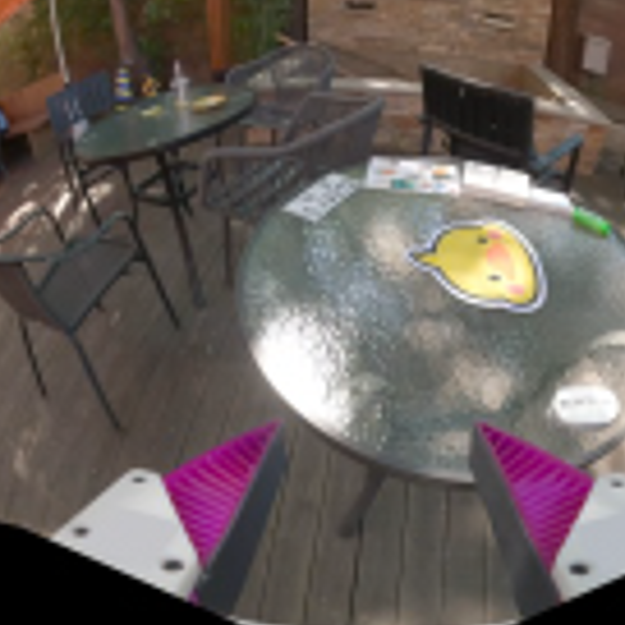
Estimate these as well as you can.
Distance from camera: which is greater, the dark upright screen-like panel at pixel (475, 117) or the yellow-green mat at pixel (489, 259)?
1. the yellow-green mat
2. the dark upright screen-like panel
2
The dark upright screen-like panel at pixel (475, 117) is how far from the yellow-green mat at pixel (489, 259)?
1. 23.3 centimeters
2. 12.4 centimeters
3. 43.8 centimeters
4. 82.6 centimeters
4
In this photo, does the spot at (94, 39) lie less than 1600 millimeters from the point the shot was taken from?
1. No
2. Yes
1
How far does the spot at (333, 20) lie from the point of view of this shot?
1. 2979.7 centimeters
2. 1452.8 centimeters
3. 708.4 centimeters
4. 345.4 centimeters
4
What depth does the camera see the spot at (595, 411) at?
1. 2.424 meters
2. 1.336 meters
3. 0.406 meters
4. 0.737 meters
3
